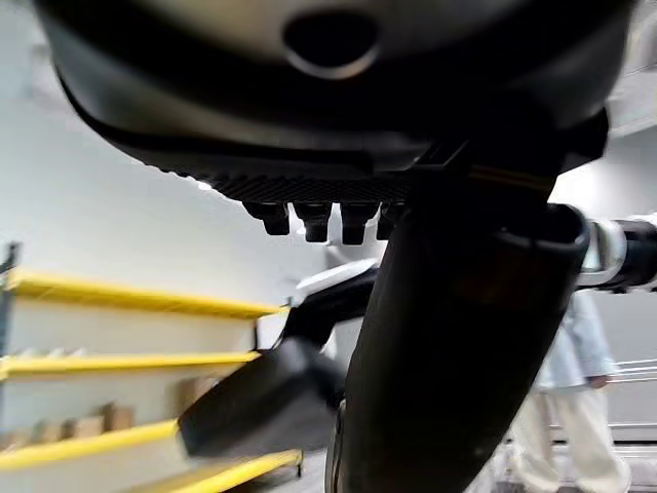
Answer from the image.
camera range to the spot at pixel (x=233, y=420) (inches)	8.2
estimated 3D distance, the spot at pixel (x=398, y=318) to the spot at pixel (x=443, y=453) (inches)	1.4
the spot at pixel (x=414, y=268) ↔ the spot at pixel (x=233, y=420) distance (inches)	7.7
